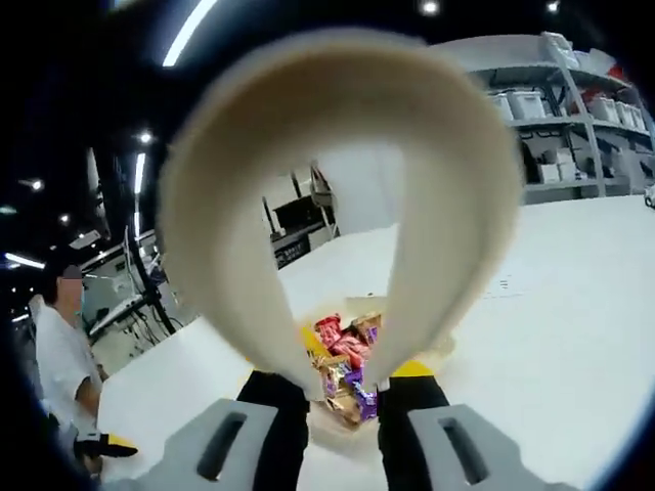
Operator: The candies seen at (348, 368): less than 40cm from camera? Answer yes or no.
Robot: Yes.
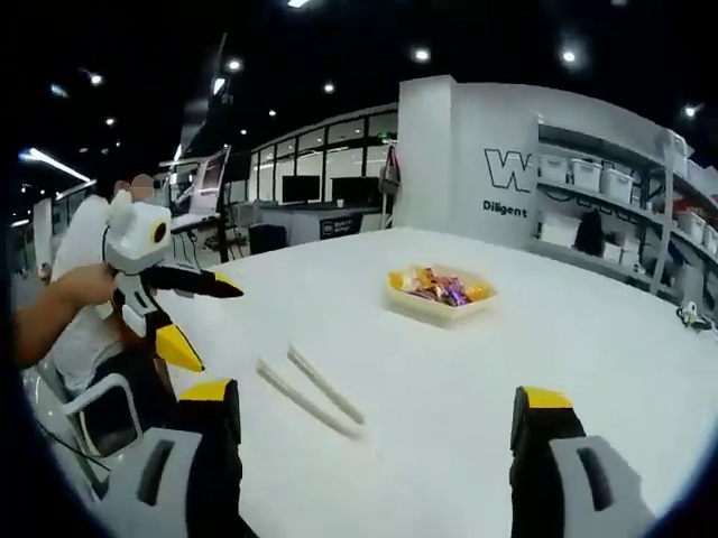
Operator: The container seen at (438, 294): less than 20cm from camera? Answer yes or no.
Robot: No.
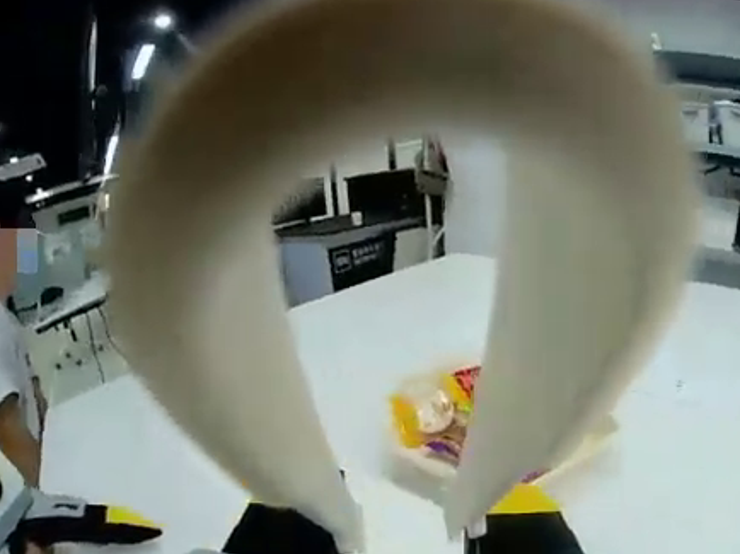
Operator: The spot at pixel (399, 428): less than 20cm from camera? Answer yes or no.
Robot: No.
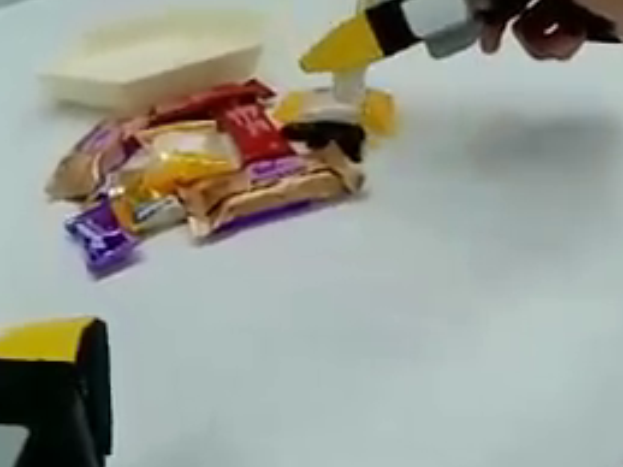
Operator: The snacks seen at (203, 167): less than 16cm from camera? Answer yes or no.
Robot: No.
